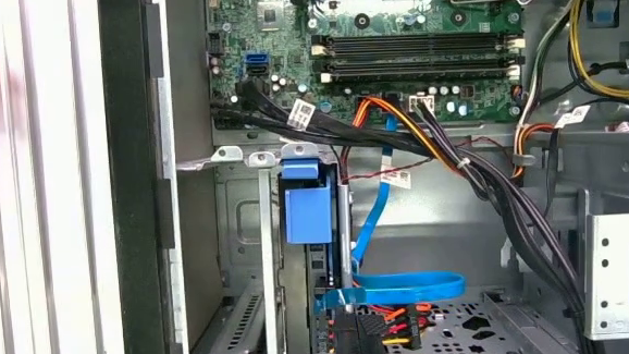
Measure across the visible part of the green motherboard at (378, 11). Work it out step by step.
True size ~ 24.5 cm
Opposite edges: (208, 11), (520, 11)
Size in pixels = 520 - 208 = 312 px
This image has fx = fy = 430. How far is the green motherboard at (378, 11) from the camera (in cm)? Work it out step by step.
Distance from the camera = focal length * true size / size in pixels = 430 * 24.5 / 312 = 33.8 cm
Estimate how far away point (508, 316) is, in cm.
33.1
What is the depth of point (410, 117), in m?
0.317
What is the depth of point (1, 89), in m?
0.359
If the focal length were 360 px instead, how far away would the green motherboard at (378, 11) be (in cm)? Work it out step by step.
Distance from the camera = focal length * true size / size in pixels = 360 * 24.5 / 312 = 28.3 cm
